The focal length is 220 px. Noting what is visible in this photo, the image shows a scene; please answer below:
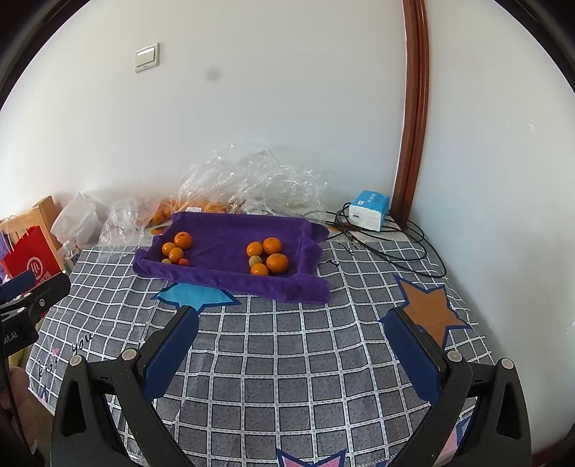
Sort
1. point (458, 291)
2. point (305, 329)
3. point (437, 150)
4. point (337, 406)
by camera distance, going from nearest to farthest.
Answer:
point (337, 406) < point (305, 329) < point (458, 291) < point (437, 150)

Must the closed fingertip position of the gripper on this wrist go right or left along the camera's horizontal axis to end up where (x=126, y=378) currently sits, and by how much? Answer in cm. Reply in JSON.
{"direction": "left", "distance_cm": 5.6}

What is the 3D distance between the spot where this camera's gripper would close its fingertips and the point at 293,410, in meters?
0.186

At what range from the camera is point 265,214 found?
1.733 ft

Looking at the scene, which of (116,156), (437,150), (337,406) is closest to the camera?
(337,406)

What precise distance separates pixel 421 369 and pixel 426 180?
641mm

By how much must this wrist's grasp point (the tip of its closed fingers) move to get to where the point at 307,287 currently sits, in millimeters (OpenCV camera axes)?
(25, 31, 221)

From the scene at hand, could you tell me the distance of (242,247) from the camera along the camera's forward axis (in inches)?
18.76

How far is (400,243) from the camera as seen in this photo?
0.506 meters

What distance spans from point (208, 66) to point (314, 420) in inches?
30.81

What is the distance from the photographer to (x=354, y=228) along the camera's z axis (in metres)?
0.560

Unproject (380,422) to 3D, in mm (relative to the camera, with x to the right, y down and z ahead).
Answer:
(108, 216, 188)

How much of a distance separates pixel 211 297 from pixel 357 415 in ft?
0.979

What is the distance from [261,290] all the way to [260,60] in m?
0.579

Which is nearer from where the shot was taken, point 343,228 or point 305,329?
point 305,329

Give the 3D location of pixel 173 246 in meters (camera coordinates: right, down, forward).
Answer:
(-0.258, 0.005, 0.433)

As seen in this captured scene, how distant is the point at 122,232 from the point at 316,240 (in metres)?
0.510

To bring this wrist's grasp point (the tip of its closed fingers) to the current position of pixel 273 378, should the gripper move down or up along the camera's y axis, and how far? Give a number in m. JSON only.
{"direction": "down", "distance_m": 0.135}

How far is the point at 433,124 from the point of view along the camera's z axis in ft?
1.522

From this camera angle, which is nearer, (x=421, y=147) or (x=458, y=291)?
(x=458, y=291)

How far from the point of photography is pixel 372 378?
0.237m

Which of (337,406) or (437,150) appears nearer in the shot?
(337,406)

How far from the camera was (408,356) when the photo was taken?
0.250 ft

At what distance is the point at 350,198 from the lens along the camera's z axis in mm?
686

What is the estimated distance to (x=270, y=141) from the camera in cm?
57.6

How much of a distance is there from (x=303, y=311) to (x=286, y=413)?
167 mm

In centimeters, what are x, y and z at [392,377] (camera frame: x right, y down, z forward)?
(13.4, 17.7, 23.6)
